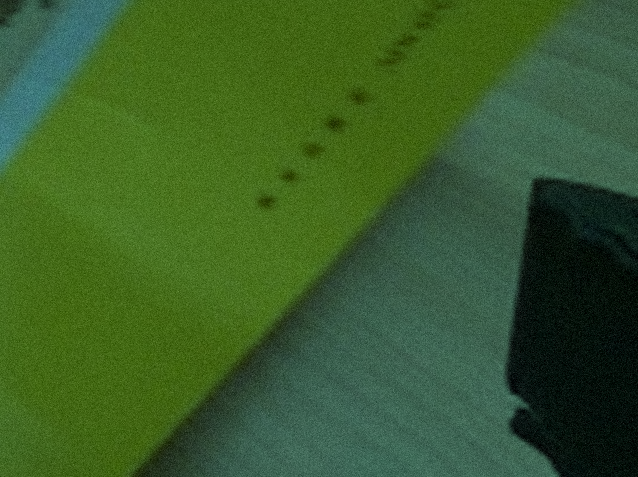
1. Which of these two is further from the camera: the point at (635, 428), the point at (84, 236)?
The point at (84, 236).
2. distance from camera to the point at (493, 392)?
19 centimeters.
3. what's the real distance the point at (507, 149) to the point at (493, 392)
6 centimeters.
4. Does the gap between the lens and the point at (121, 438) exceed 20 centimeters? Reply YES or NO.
NO.
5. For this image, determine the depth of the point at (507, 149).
22 centimeters.
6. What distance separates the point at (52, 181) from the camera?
13 centimeters.
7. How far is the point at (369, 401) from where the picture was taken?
18 centimeters.
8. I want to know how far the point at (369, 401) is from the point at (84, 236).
7 centimeters.
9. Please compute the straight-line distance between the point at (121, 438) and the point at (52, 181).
4 centimeters.
